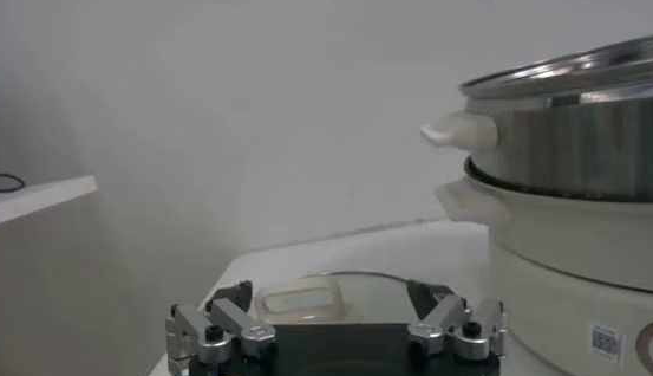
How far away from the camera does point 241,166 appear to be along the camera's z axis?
0.67 meters

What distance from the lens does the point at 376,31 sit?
1.943 feet

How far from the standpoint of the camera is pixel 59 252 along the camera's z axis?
0.76m

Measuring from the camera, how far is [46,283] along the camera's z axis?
0.78m

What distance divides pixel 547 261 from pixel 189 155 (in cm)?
57.2

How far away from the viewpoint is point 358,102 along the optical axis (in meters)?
0.62

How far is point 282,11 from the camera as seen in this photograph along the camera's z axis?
59.8 cm

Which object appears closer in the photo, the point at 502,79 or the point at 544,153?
the point at 544,153

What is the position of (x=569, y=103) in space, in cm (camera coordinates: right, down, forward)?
(13.9, -4.8, 22.7)

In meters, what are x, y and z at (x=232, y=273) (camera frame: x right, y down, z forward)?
(-0.152, 0.137, 0.612)

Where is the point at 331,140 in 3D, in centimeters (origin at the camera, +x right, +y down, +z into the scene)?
(0.7, -7.8, 64.3)

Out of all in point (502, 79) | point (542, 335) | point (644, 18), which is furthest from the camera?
point (644, 18)

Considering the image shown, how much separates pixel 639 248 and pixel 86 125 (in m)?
0.78

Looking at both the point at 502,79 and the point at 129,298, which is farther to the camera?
the point at 129,298

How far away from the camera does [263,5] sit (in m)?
0.60

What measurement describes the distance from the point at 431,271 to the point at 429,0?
0.39 m

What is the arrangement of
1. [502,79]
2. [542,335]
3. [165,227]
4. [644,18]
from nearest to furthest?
[542,335], [502,79], [644,18], [165,227]

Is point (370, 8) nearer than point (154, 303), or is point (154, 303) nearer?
point (370, 8)

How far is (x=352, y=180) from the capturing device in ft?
2.15

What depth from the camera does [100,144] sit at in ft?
2.26

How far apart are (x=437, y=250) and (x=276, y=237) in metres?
0.29

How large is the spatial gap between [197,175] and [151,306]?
0.995 ft

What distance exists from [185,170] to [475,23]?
522mm
